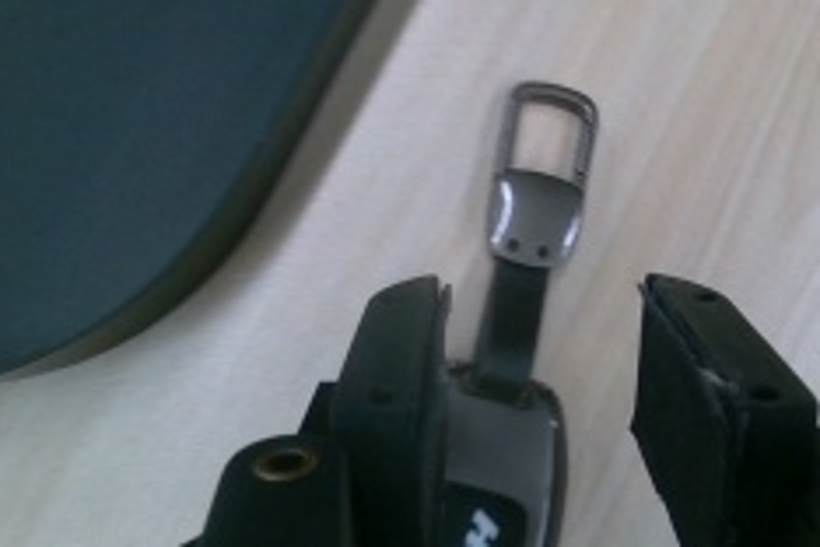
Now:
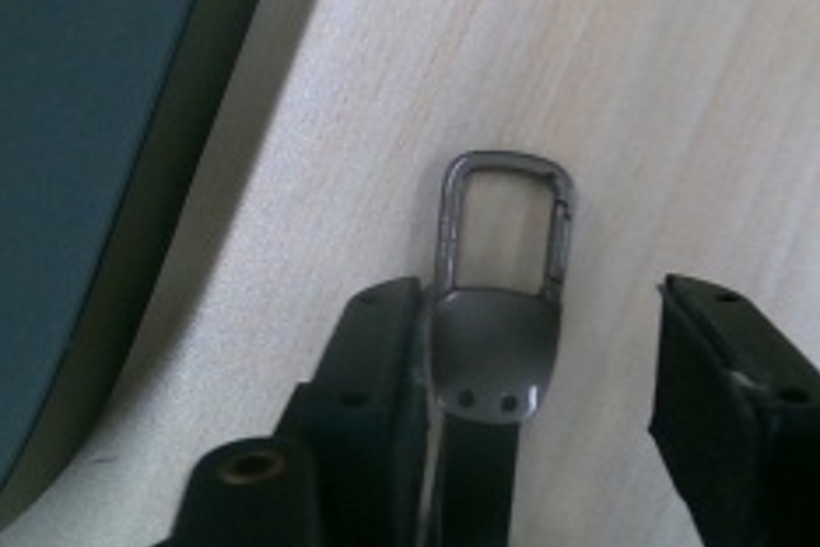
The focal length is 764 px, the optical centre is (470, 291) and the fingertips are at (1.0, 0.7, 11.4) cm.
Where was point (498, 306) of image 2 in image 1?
[540, 187]
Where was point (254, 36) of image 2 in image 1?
out of view
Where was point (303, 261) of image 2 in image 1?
[401, 150]
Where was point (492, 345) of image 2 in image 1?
[534, 212]
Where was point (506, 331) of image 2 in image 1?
[545, 204]
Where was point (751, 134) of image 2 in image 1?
[723, 98]
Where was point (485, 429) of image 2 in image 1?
[524, 270]
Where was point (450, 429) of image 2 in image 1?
[497, 270]
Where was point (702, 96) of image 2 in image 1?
[689, 67]
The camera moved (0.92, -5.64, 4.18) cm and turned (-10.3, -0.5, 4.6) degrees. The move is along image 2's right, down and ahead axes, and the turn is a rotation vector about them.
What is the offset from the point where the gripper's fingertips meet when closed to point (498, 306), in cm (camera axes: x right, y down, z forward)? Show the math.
In image 1: (540, 187)
Lens distortion: small
Without the rotation = (540, 187) rotated by (10.3, 0.5, -4.6) degrees = (535, 36)
Shift in y = 36 − 306 = -270 px
Pixels from centre = 36 − 291 = -255 px
Depth = (focal length × move down − pixels from centre × move ahead) ÷ shift = (764 × (-5.64) − (-255) × 4.18) ÷ (-270) = (-4308.96 − (-1065.9)) ÷ (-270) = -3243.06 ÷ (-270) = 12.0 cm
Right of the camera = (x − centre x) × depth ÷ focal length = (498 − 470) × 12.0 ÷ 764 = 0.4 cm
Down from the camera = (y − centre y) × depth ÷ focal length = (306 − 291) × 12.0 ÷ 764 = 0.2 cm
Offset = (right, down, depth) − fingertips = (0.4, 0.2, 12.0) − (1.0, 0.7, 11.4) = (-0.6, -0.5, 0.6) cm
If I closed now, would that point be between the fingertips? maybe
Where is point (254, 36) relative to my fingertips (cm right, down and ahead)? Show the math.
In image 1: out of view, so can't triangulate
Estimated depth ≈ 11.9 cm
Right of the camera = (x − centre x) × depth ÷ focal length = (254 − 470) × 11.9 ÷ 764 = -3.4 cm
Down from the camera = (y − centre y) × depth ÷ focal length = (36 − 291) × 11.9 ÷ 764 = -4.0 cm
Offset = (right, down, depth) − fingertips = (-3.4, -4.0, 11.9) − (1.0, 0.7, 11.4) = (-4.4, -4.7, 0.5) cm
If I closed now, would that point be between the fingertips? no
